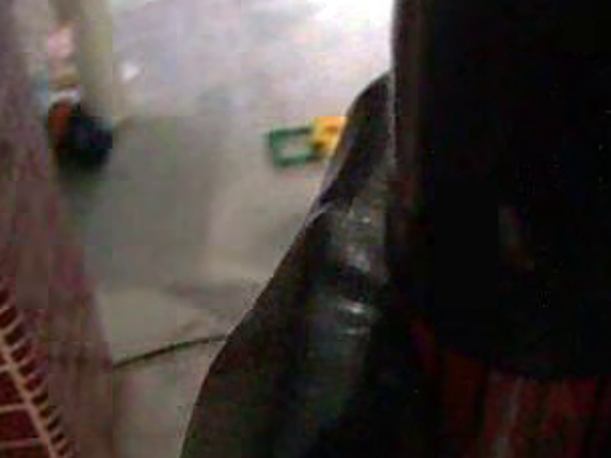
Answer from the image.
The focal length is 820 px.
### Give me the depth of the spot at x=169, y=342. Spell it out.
Thirty-eight inches.

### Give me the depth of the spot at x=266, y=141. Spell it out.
Forty-six inches.

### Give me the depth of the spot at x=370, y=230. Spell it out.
Three inches.

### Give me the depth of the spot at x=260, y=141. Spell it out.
Forty-six inches.

